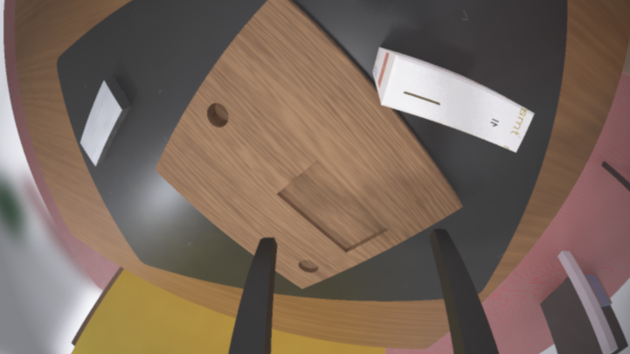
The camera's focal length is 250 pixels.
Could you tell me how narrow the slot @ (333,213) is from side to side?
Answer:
3.9 cm
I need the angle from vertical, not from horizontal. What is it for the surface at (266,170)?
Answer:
90 degrees
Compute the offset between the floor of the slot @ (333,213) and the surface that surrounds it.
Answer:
0.4 cm
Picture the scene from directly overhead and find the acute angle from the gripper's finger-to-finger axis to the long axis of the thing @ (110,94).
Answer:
31 degrees
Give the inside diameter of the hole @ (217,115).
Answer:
1.6 cm
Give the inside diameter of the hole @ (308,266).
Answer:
1.8 cm
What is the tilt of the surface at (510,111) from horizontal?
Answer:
0 degrees
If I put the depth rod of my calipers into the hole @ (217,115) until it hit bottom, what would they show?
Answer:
1.0 cm
